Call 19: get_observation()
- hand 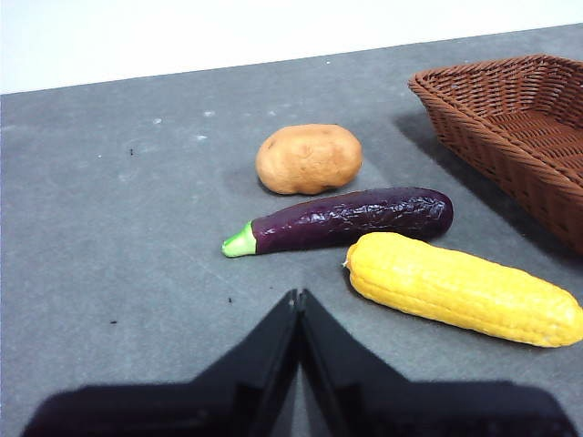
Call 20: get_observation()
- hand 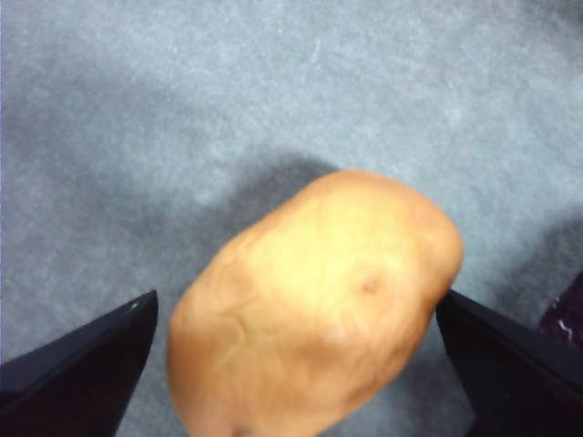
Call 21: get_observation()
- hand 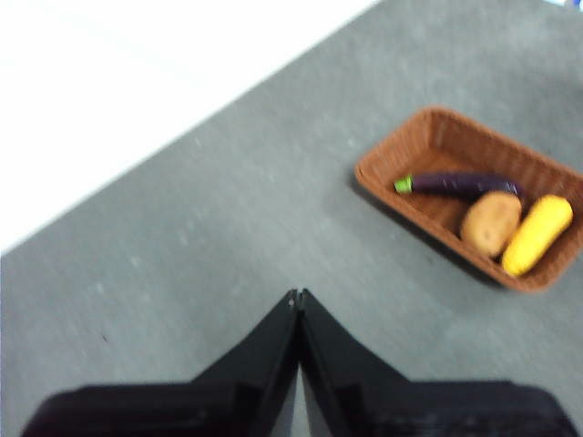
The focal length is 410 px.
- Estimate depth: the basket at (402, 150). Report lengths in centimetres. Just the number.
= 66.8
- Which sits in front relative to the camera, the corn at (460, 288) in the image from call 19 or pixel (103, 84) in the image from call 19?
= corn at (460, 288) in the image from call 19
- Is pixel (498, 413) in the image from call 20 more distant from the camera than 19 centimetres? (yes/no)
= No
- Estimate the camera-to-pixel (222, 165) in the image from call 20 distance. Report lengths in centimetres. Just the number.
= 16.5
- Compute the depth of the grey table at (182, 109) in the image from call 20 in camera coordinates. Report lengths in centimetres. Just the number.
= 16.8
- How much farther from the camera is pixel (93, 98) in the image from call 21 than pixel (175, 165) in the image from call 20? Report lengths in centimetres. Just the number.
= 52.3
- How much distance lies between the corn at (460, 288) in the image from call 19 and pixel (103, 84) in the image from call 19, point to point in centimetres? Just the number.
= 62.9
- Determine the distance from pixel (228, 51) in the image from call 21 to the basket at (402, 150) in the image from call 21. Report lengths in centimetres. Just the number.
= 40.0
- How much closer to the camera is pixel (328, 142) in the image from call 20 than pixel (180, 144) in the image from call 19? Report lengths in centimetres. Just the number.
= 29.9
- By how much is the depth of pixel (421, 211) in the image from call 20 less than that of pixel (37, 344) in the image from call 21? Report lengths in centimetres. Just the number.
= 49.2
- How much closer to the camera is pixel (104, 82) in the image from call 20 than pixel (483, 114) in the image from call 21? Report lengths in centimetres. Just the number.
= 56.1
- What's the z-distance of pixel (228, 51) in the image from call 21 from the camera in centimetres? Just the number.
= 81.1
